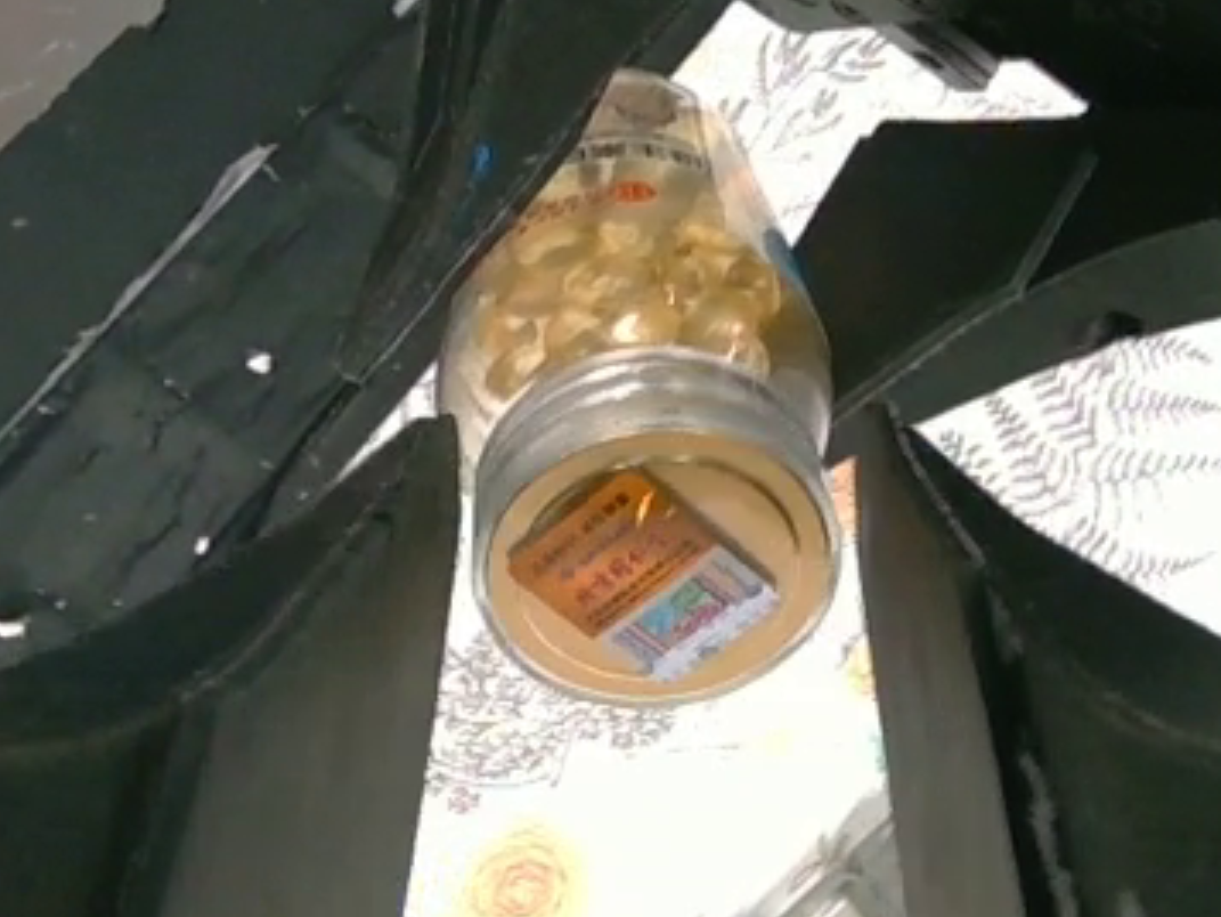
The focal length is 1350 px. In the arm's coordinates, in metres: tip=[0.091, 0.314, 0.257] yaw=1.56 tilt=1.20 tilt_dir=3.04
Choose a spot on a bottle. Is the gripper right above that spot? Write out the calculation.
Bottle: at (637, 350)
Going straight down, the gripper lands at: (659, 451)
Gap right in the picture ~ -0.003 m
Gap up in the picture ~ 0.011 m
Picture right, in the arm's axes = (cos(yaw), sin(yaw)) = (cos(1.56), sin(1.56)) = (0.011, 1.000)
Picture up, in the arm's axes = (-sin(yaw), cos(yaw)) = (-1.000, 0.011)
Move = gap right * picture right + gap up * picture up = -0.003 * (0.011, 1.000) + 0.011 * (-1.000, 0.011) = (-0.011, -0.003) m
Target = tip + move = (0.091, 0.314) + (-0.011, -0.003) = (0.080, 0.311) m
Distance to move = sqrt((-0.011)**2 + (-0.003)**2) = 0.011 m
Lined up (within 0.02 m)? 0.011 < 0.02, so yes
